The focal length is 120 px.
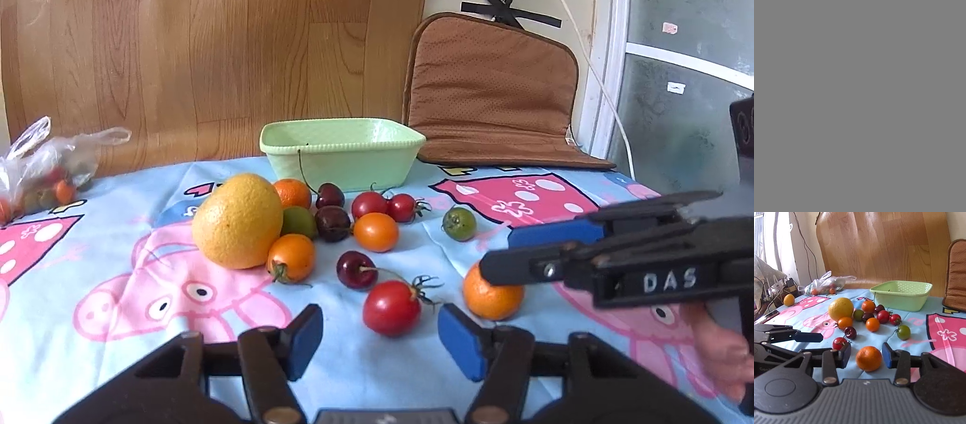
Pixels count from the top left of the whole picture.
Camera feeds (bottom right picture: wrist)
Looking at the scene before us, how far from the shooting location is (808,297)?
2.106 ft

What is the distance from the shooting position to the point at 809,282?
883mm

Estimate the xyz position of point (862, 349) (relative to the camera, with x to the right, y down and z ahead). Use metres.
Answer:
(0.004, 0.045, 0.172)

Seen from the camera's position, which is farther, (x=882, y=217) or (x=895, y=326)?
(x=882, y=217)

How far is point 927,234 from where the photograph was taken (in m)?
0.313

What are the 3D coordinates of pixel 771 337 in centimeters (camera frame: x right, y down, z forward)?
(-14.3, 3.2, 15.5)

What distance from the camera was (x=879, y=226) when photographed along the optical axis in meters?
0.416

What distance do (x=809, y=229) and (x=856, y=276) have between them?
0.582 meters

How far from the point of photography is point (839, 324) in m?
0.273

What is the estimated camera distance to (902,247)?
0.414 meters

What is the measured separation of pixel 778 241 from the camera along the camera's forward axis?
2.579 feet

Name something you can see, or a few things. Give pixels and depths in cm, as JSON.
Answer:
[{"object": "cartoon-print tablecloth", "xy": [950, 326], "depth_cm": 21.1}]

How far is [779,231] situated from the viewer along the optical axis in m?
0.700

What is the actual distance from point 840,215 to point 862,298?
51.5 centimetres

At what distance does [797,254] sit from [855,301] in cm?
68.1

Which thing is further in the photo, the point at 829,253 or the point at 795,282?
the point at 795,282

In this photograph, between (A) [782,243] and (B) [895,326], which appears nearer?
(B) [895,326]

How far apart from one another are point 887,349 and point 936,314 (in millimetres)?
228
